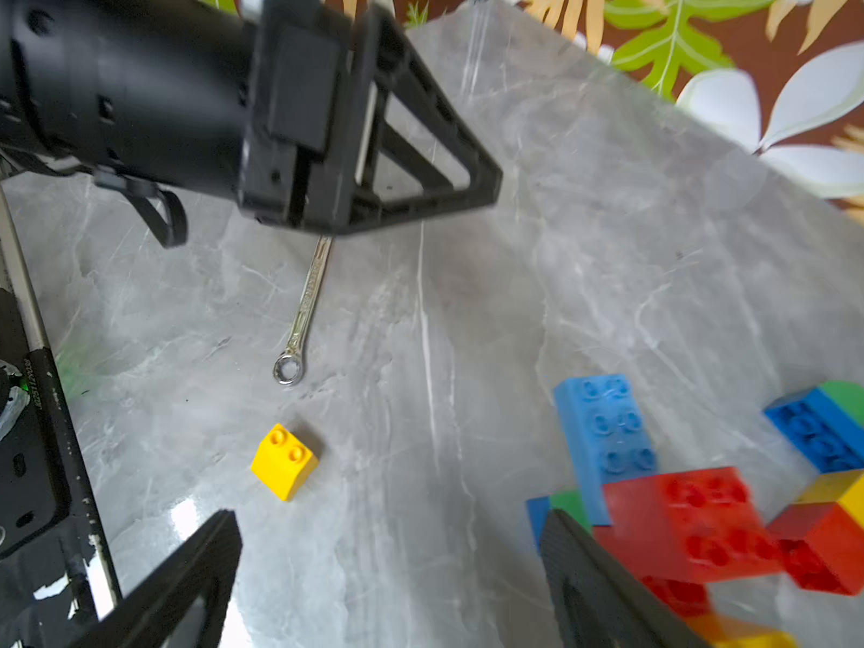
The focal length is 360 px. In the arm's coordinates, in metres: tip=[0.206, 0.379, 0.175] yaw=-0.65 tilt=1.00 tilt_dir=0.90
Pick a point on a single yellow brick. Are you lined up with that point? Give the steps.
Single yellow brick: at (284, 461)
Going straight down, the gripper lands at: (383, 545)
Offset right in the image ≈ -0.063 m
Offset up in the image ≈ 0.042 m
Image right, in the arm's axes = (cos(yaw), sin(yaw)) = (cos(-0.65), sin(-0.65)) = (0.796, -0.605)
Image up, in the arm's axes = (-sin(yaw), cos(yaw)) = (0.605, 0.796)
Move = offset right × image right + offset up × image up = -0.063 × (0.796, -0.605) + 0.042 × (0.605, 0.796) = (-0.025, 0.072) m
Target = tip + move = (0.206, 0.379) + (-0.025, 0.072) = (0.181, 0.451) m
Distance to move = √((-0.025)² + 0.072²) = 0.076 m
Lined up (within 0.02 m)? 0.076 ≥ 0.02, so no
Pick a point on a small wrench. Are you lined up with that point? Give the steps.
Small wrench: at (303, 315)
Going straight down, the gripper lands at: (383, 545)
Offset right in the image ≈ -0.070 m
Offset up in the image ≈ 0.155 m
Image right, in the arm's axes = (cos(yaw), sin(yaw)) = (cos(-0.65), sin(-0.65)) = (0.796, -0.605)
Image up, in the arm's axes = (-sin(yaw), cos(yaw)) = (0.605, 0.796)
Move = offset right × image right + offset up × image up = -0.070 × (0.796, -0.605) + 0.155 × (0.605, 0.796) = (0.038, 0.166) m
Target = tip + move = (0.206, 0.379) + (0.038, 0.166) = (0.244, 0.545) m
Distance to move = √(0.038² + 0.166²) = 0.170 m
Lined up (within 0.02 m)? 0.170 ≥ 0.02, so no
